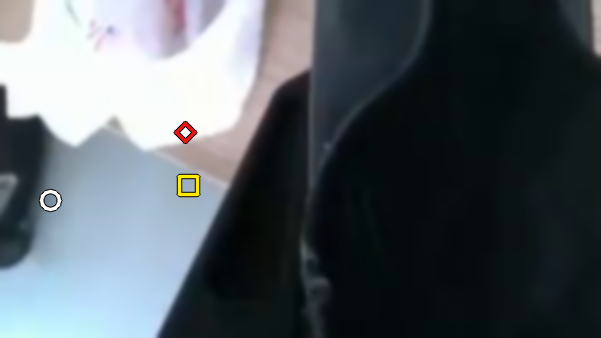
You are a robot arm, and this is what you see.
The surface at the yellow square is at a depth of 1.70 meters.
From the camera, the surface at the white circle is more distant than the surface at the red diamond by 1.56 meters.
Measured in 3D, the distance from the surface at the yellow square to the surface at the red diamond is 1.20 meters.
